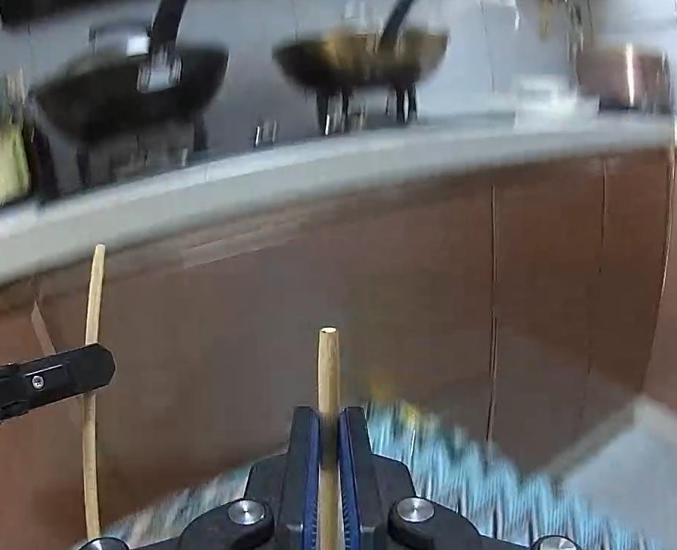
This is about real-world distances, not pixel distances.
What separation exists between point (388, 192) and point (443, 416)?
36.3cm

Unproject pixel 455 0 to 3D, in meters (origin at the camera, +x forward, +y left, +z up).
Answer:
(1.133, -0.338, 0.796)

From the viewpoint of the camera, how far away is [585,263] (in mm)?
742

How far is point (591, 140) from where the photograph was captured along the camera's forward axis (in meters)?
0.659

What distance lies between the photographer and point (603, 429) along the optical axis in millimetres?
989

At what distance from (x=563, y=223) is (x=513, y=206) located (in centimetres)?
13.1

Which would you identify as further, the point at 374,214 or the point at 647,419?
the point at 647,419

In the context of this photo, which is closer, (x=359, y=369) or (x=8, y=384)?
(x=8, y=384)

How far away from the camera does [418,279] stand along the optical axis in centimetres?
58.1

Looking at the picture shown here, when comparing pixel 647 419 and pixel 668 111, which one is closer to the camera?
pixel 647 419

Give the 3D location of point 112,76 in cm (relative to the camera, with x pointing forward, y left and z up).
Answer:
(51.2, 29.1, 26.4)

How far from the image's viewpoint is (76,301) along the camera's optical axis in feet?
1.333

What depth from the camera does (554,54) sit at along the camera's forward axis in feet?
4.354

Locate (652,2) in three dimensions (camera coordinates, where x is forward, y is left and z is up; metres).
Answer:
(1.095, -1.072, 0.949)

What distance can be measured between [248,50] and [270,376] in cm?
76.6

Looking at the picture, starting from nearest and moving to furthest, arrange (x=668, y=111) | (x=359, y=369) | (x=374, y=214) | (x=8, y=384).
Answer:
(x=8, y=384)
(x=374, y=214)
(x=359, y=369)
(x=668, y=111)

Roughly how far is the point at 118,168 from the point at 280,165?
37.2 centimetres

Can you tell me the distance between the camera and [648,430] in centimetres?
102.3

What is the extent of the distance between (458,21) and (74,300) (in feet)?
4.022

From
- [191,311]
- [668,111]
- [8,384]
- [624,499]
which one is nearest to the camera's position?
[8,384]

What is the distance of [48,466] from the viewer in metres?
0.429

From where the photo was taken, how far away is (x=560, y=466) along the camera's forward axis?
3.054 feet

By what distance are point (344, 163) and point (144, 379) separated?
318mm
